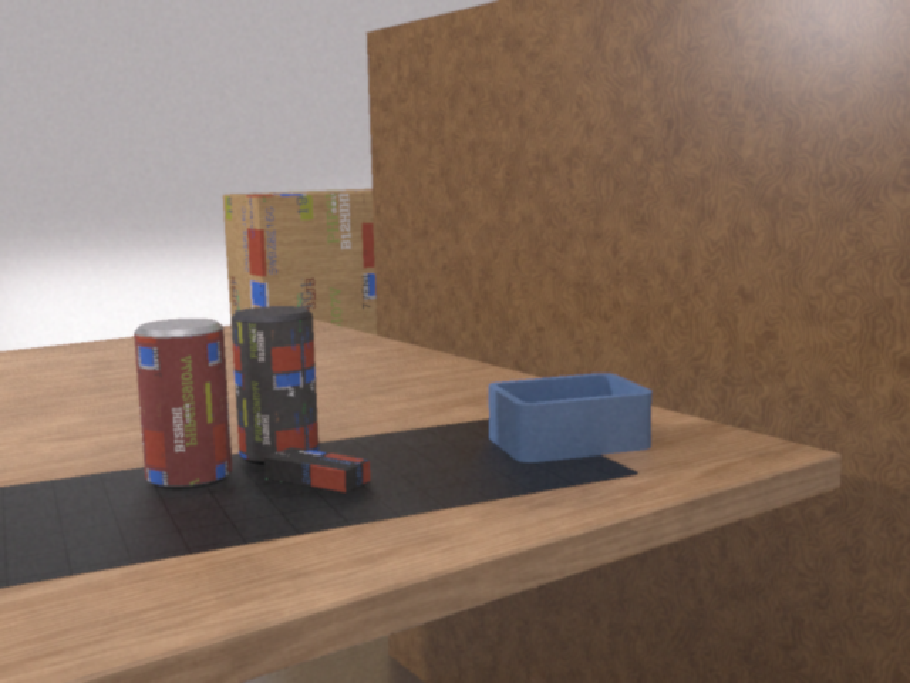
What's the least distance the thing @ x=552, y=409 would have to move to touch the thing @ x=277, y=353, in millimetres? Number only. 148
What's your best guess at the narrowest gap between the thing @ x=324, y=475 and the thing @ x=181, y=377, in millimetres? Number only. 28
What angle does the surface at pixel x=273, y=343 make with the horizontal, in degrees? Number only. 90
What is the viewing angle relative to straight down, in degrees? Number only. 80
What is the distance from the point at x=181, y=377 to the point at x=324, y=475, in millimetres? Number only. 128
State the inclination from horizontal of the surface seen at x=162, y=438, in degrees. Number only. 90
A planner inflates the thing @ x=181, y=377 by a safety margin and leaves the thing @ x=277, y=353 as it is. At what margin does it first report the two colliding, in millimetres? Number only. 17
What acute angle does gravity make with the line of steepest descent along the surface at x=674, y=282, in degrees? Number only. 0
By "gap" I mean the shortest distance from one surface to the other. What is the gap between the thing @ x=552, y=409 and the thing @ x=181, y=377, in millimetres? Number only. 221
